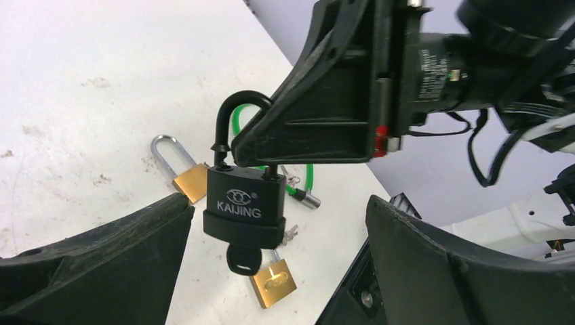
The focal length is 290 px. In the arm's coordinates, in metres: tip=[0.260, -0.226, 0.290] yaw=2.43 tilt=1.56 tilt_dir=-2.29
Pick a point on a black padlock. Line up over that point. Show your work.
Black padlock: at (245, 203)
Spot straight below the gripper: (221, 238)
Offset right in the picture ~ 0.003 m
Offset up in the picture ~ 0.016 m
Picture right, in the arm's axes = (cos(yaw), sin(yaw)) = (cos(2.43), sin(2.43)) = (-0.757, 0.653)
Picture up, in the arm's axes = (-sin(yaw), cos(yaw)) = (-0.653, -0.757)
Move = offset right * picture right + offset up * picture up = 0.003 * (-0.757, 0.653) + 0.016 * (-0.653, -0.757) = (-0.013, -0.010) m
Target = tip + move = (0.260, -0.226) + (-0.013, -0.010) = (0.247, -0.236) m
Distance to move = sqrt((-0.013)**2 + (-0.010)**2) = 0.016 m
Lined up before moving (within 0.02 m)? 0.016 < 0.02, so yes
